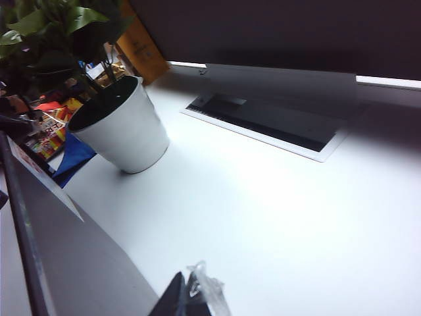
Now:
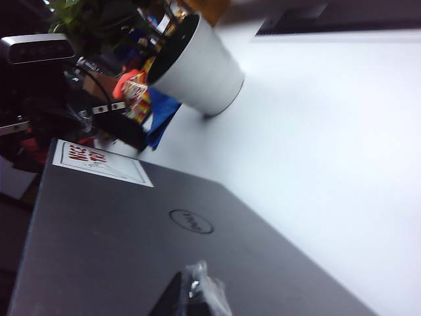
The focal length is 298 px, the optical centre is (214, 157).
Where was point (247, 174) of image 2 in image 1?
[154, 243]
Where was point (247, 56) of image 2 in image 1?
[175, 124]
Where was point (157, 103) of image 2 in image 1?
[72, 143]
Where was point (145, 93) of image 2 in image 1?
[61, 130]
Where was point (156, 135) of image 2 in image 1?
[64, 178]
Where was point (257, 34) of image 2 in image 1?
[188, 107]
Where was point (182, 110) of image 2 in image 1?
[98, 160]
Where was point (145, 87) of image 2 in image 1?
[63, 124]
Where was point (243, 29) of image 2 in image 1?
[176, 99]
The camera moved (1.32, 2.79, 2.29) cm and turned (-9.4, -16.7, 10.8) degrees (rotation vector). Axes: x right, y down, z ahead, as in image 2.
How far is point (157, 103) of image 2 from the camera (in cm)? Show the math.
In image 1: (72, 143)
Lens distortion: small
With the camera's turn undone = (72, 143) rotated by (9.4, 16.7, -10.8) degrees = (162, 114)
Shift in y = 114 − 103 = 11 px
Pixels from centre = 114 − 157 = -43 px
Depth = (focal length × move down − pixels from centre × move ahead) / shift = (298 × 2.79 − (-43) × 2.29) / 11 = (831.42 − (-98.47)) / 11 = 929.89 / 11 = 84.5 cm
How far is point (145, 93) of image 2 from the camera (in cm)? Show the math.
In image 1: (61, 130)
Lens distortion: small
With the camera's turn undone = (61, 130) rotated by (9.4, 16.7, -10.8) degrees = (150, 104)
Shift in y = 104 − 93 = 11 px
Pixels from centre = 104 − 157 = -53 px
Depth = (focal length × move down − pixels from centre × move ahead) / shift = (298 × 2.79 − (-53) × 2.29) / 11 = (831.42 − (-121.37)) / 11 = 952.79 / 11 = 86.6 cm
